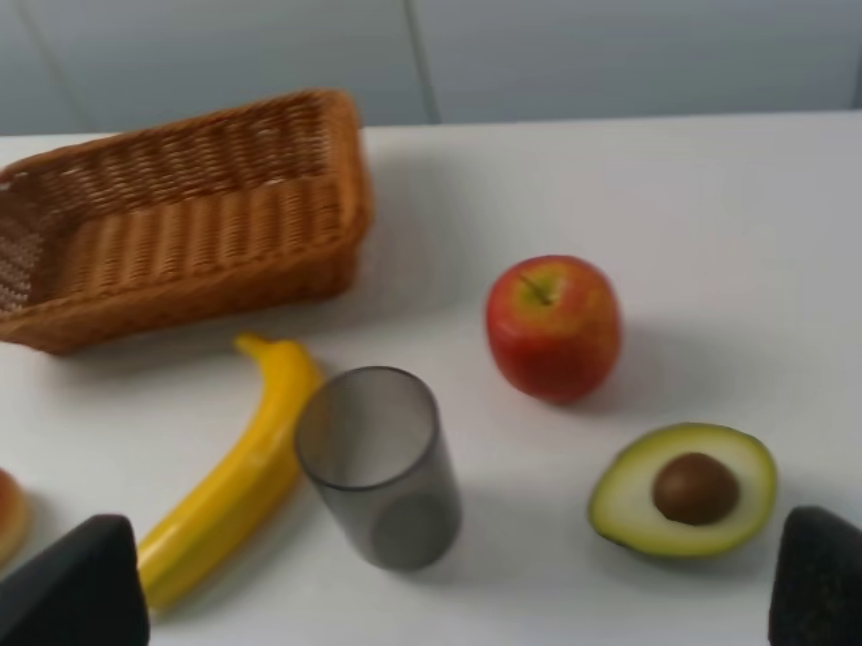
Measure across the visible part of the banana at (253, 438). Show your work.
Real span ≈ 16.3 cm
Opposite edges: (177, 599), (298, 345)
Apparent span = √((298 - 177)² + (599 - 345)²) = 281 px
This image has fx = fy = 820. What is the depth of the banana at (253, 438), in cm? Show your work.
Distance from the camera = focal length · real span / apparent span = 820 · 16.3 / 281 = 47.6 cm
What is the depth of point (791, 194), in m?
0.58
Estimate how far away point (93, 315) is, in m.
0.54
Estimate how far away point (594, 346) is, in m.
0.45
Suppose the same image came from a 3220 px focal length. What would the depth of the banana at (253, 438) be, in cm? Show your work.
Distance from the camera = focal length · real span / apparent span = 3220 · 16.3 / 281 = 186.8 cm
